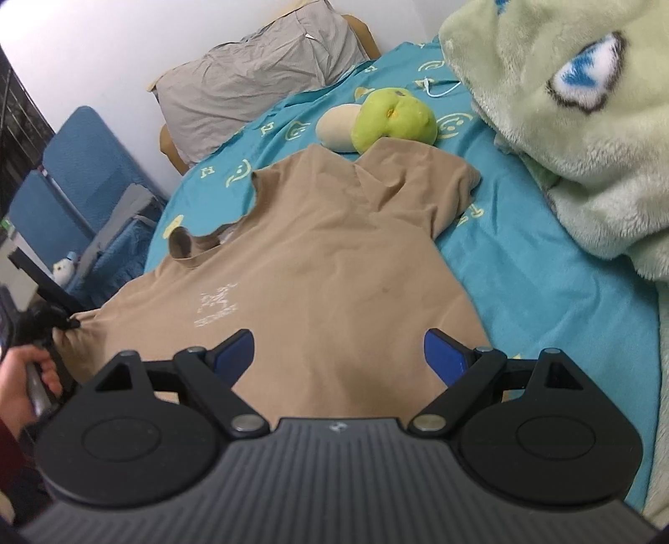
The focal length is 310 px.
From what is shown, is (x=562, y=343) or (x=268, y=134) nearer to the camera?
(x=562, y=343)

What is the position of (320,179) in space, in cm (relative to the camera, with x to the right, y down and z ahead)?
(-2.5, -10.0, 38.2)

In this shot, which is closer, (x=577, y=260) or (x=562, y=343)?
(x=562, y=343)

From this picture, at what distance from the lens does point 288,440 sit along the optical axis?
2.00 inches

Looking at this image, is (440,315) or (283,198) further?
(283,198)

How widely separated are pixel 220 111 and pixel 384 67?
0.501 m

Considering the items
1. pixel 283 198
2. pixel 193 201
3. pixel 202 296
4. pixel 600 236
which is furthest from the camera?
pixel 193 201

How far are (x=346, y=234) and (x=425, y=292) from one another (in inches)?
4.50

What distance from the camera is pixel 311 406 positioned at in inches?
8.02

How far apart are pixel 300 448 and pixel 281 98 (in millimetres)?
941

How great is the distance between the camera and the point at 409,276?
24.9 cm

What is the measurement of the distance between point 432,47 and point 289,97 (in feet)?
1.468

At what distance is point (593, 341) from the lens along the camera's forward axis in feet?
0.529

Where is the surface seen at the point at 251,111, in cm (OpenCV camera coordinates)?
(-26.5, -43.9, 82.4)

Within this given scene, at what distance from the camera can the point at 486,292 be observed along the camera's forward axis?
0.765 ft

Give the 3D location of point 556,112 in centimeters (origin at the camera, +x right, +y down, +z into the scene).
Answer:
(14.7, -9.9, 15.5)

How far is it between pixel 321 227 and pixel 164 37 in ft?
3.504

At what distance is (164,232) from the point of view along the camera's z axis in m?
0.636

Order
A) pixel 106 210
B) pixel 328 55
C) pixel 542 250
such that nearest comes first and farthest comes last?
1. pixel 542 250
2. pixel 328 55
3. pixel 106 210

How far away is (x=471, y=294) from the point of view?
0.768 feet

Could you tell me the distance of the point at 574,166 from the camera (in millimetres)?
162

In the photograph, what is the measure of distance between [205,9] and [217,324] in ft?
3.585

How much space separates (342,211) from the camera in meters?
0.335
